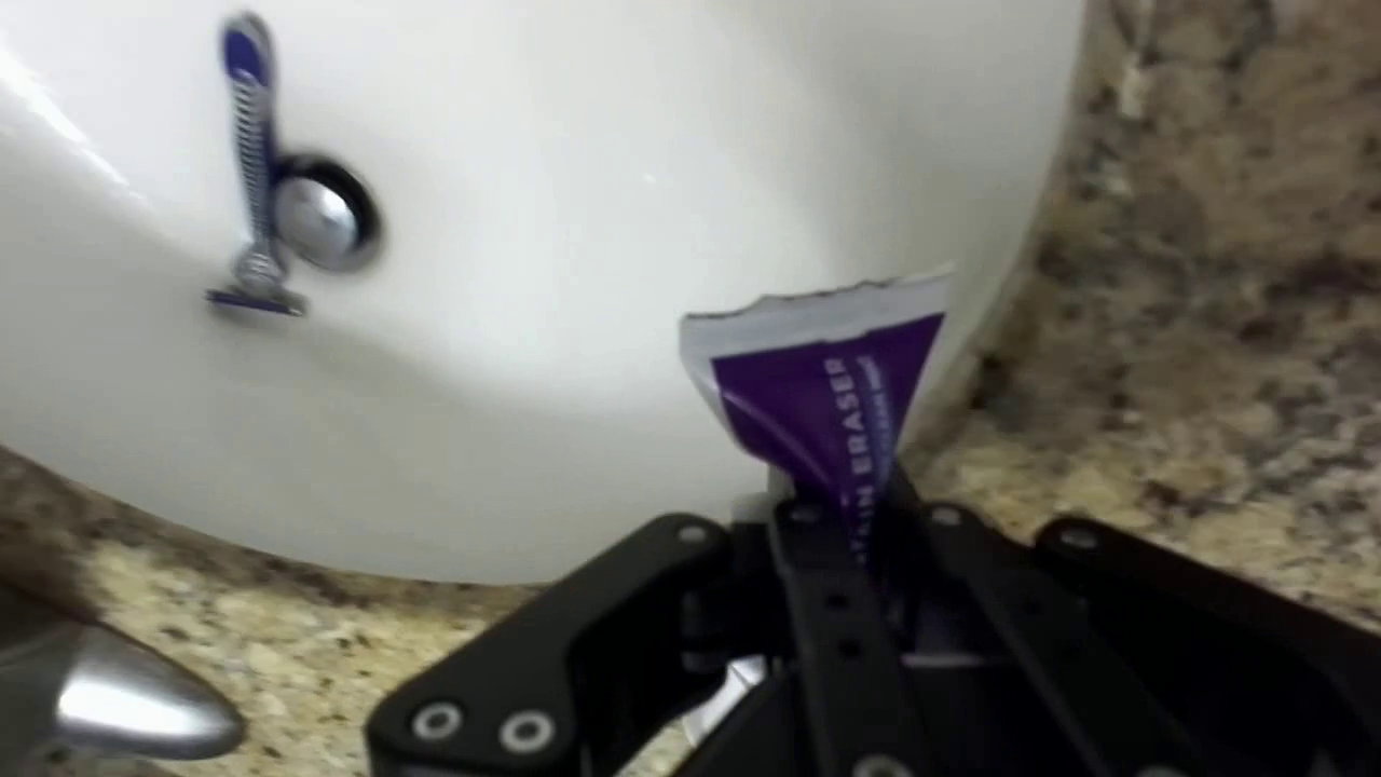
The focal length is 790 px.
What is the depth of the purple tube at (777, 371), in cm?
13.0
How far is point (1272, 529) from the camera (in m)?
0.172
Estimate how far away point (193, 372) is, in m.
0.301
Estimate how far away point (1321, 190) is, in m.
0.139
